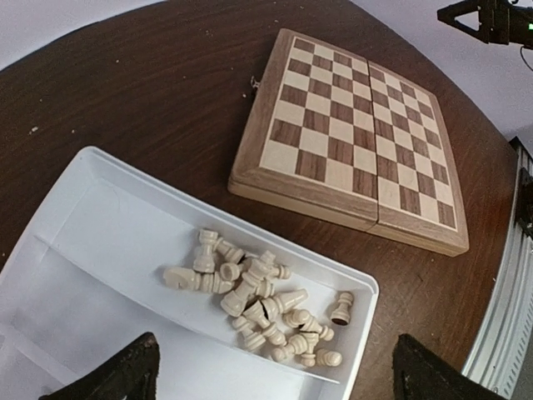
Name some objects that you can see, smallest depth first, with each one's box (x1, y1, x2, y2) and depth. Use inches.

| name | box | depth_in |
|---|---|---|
| white plastic tray | [0, 148, 378, 400] | 7.3 |
| cream chess piece | [232, 316, 266, 352] | 7.6 |
| cream chess piece | [316, 348, 342, 367] | 7.6 |
| cream chess piece | [163, 267, 234, 293] | 7.7 |
| cream chess piece | [271, 334, 308, 362] | 7.7 |
| cream chess piece | [301, 332, 319, 368] | 7.8 |
| cream chess piece | [221, 259, 271, 317] | 7.9 |
| cream chess piece | [242, 301, 286, 346] | 7.9 |
| cream chess piece | [220, 262, 243, 282] | 8.0 |
| cream chess piece | [193, 229, 218, 273] | 8.0 |
| cream chess piece | [283, 309, 335, 341] | 8.1 |
| cream chess piece | [262, 289, 308, 321] | 8.2 |
| cream chess piece | [255, 280, 275, 298] | 8.3 |
| cream chess piece | [331, 292, 354, 326] | 8.4 |
| cream chess piece | [214, 238, 245, 264] | 8.5 |
| cream chess piece | [268, 263, 291, 279] | 8.8 |
| wooden chess board | [229, 29, 469, 256] | 11.4 |

